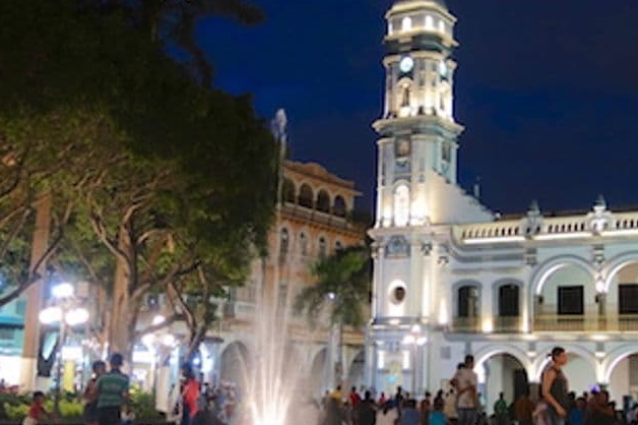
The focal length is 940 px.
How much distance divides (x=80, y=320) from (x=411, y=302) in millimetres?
14277

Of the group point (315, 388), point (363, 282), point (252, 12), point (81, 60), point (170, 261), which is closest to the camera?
point (81, 60)

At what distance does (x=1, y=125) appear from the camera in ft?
52.2

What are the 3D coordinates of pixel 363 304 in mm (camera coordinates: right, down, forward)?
(2036, 4188, 42822)

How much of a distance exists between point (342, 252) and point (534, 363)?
11.3 metres

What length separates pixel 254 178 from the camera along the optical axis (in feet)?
75.3

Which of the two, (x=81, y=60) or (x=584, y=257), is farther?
(x=584, y=257)

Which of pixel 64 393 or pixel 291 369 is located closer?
pixel 64 393

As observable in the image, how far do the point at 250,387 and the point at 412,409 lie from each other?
2375cm

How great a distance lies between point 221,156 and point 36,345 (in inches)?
297

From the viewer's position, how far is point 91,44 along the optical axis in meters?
17.0

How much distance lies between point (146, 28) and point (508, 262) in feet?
66.5

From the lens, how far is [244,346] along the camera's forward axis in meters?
47.2

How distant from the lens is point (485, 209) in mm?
43264

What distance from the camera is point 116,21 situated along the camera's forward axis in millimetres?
18019

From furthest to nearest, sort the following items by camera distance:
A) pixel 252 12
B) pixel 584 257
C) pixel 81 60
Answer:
1. pixel 584 257
2. pixel 252 12
3. pixel 81 60

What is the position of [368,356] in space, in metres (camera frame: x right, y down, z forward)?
(2.08, 6.02, 39.38)

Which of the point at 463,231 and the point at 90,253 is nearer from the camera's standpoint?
the point at 90,253

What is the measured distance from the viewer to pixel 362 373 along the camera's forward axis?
51.2 metres

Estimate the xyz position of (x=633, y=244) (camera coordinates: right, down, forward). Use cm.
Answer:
(1192, 122, 3470)

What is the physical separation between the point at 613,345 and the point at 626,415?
14495 millimetres

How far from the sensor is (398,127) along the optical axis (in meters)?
40.5

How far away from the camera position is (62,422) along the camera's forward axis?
22.0 metres
